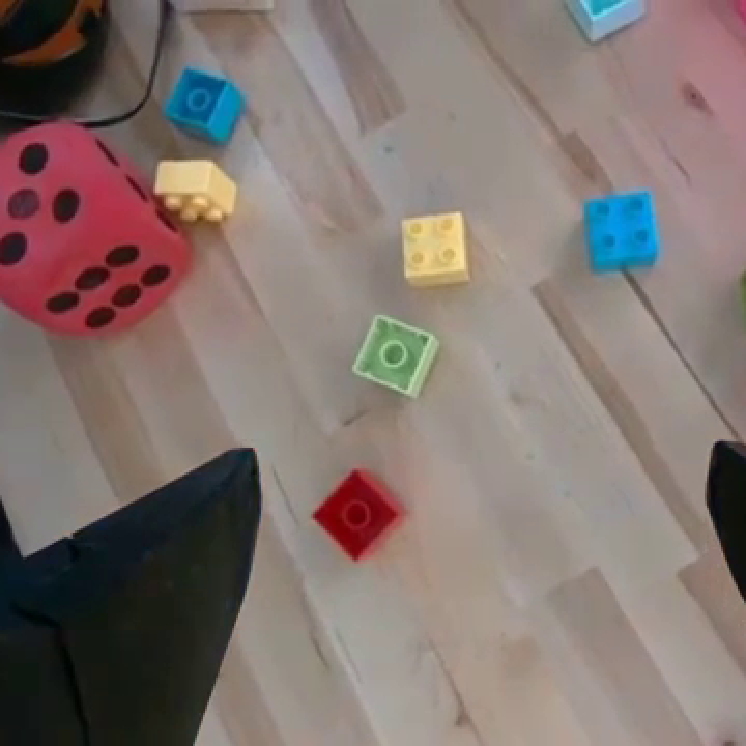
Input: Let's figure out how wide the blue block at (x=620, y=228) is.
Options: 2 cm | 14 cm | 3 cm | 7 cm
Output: 3 cm
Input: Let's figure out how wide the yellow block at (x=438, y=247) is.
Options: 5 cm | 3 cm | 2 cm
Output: 3 cm
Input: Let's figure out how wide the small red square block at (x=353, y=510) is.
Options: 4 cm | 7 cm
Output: 4 cm
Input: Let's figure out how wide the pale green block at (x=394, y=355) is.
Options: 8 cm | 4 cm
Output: 4 cm
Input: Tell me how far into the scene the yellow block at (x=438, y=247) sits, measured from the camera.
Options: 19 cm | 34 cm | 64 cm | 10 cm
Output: 34 cm
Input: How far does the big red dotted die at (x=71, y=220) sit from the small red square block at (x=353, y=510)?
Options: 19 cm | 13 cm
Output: 19 cm
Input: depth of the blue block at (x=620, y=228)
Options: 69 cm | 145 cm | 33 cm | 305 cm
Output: 33 cm
